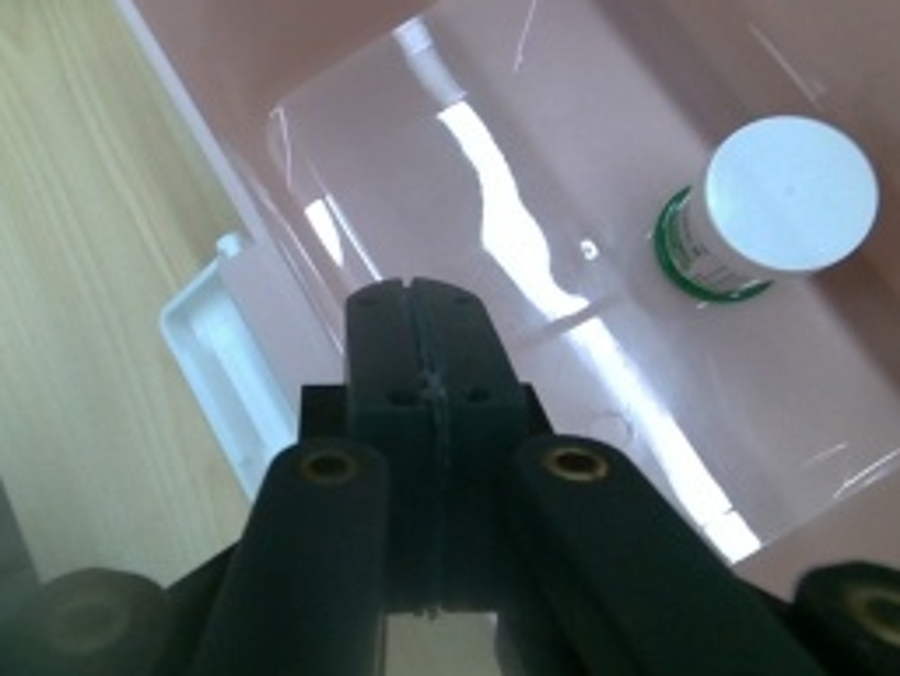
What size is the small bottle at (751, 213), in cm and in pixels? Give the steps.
Real span ≈ 6.1 cm
Opposite edges: (659, 260), (863, 158)
Span in pixels = sqrt((863 - 659)^2 + (260 - 158)^2) = 228 px
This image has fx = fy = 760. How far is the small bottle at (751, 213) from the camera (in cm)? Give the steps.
Distance from the camera = focal length * real span / span in pixels = 760 * 6.1 / 228 = 20.3 cm
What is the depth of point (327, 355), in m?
0.116
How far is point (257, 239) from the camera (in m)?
0.131
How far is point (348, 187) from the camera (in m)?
0.263
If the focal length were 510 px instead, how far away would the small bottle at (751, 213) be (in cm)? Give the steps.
Distance from the camera = focal length * real span / span in pixels = 510 * 6.1 / 228 = 13.6 cm
